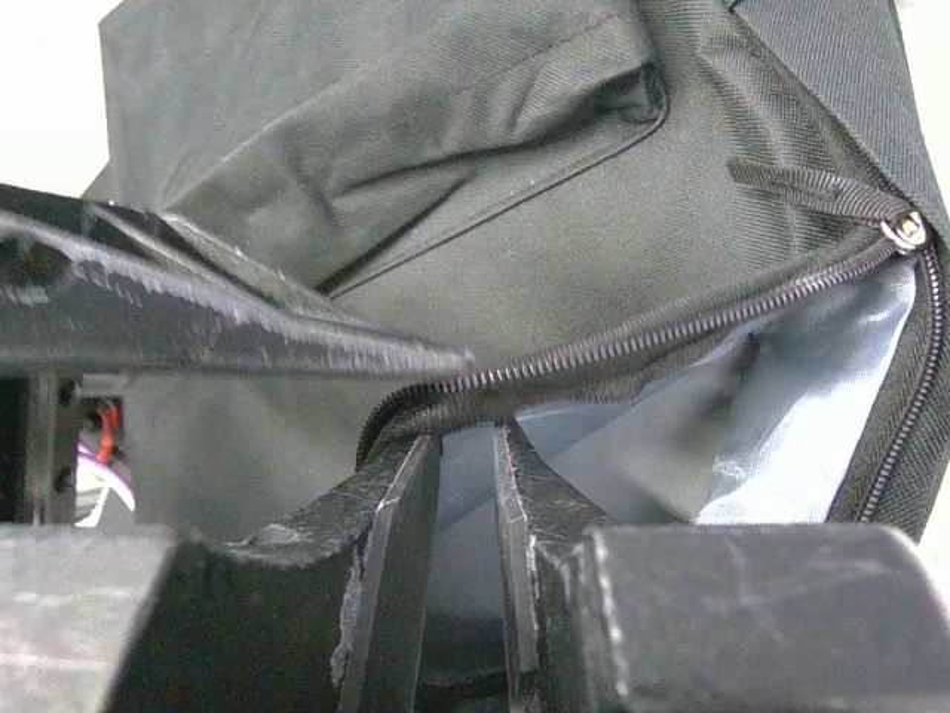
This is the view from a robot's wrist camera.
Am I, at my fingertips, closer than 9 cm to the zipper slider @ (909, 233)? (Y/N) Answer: N
